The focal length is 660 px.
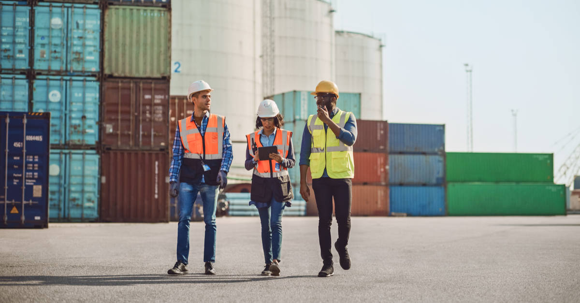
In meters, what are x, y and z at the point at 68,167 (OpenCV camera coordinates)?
(-6.85, 0.51, 20.28)

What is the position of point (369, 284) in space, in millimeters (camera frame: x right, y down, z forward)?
(768, 1284, 6336)

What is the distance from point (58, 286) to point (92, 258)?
280cm

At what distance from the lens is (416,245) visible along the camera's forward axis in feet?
38.7

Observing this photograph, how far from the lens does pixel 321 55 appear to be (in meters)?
49.0

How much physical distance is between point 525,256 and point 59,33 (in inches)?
636

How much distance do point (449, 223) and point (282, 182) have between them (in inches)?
723

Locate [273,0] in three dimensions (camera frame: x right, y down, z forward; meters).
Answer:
(-1.20, -11.22, 48.62)

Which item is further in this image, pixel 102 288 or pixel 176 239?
pixel 176 239

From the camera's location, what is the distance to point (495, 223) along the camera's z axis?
76.5 ft

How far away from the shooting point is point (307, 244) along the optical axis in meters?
11.7

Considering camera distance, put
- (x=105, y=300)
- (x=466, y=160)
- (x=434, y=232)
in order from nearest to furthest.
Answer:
1. (x=105, y=300)
2. (x=434, y=232)
3. (x=466, y=160)

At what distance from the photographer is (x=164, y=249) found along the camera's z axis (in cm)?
1041

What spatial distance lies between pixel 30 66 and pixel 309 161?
15.6 metres

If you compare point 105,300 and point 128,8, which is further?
point 128,8

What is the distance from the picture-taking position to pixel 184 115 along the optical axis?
77.6ft

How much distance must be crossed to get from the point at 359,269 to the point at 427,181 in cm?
2873

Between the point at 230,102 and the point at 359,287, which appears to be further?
the point at 230,102

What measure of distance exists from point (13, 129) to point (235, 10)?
2318 cm

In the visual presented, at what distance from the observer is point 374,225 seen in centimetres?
2056

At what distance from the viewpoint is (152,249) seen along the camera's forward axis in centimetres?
1039

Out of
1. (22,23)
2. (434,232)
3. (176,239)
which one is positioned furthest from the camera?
(22,23)

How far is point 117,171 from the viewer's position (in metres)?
20.6
